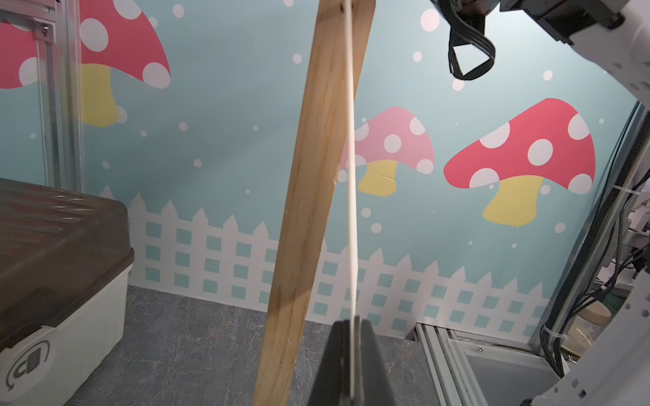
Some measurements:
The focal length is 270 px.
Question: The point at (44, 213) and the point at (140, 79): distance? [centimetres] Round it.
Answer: 26 centimetres

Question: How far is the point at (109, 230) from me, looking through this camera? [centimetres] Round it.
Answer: 37 centimetres

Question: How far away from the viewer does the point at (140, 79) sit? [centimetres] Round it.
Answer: 49 centimetres

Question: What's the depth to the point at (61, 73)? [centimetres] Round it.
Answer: 47 centimetres

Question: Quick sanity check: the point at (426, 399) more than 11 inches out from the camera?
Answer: yes

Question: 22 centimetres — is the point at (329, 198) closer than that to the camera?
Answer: yes

